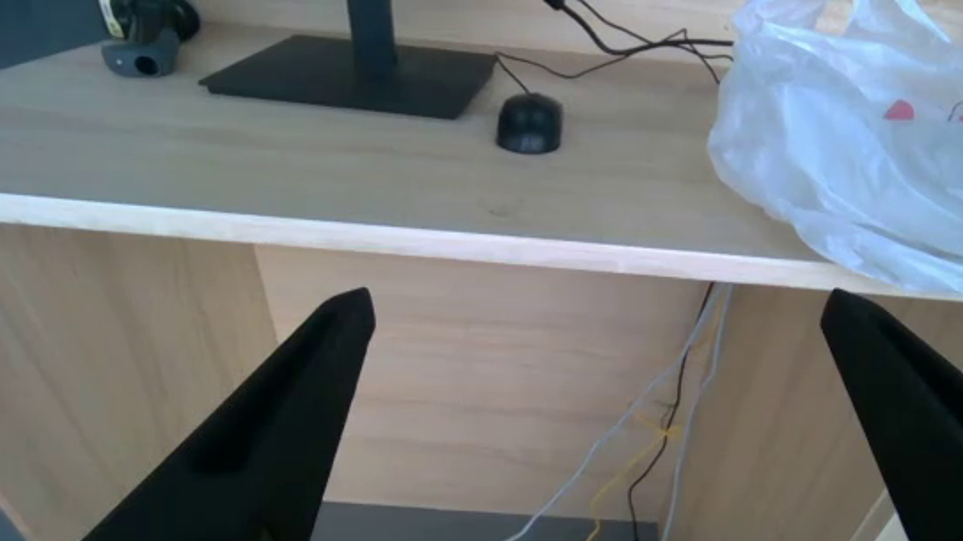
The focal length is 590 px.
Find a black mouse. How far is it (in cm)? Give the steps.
Pixel: (531, 121)
Edges: (499, 124), (561, 124)
Span in the image = 561 − 499 = 62 px
Physical span ≈ 4.8 cm
Distance = focal length × physical span / span in the image = 590 × 4.8 / 62 = 45.7 cm
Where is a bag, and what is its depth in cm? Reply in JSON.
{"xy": [944, 180], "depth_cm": 27.5}
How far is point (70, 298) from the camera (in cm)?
55.9
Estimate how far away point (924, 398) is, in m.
0.096
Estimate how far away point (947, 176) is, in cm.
27.3
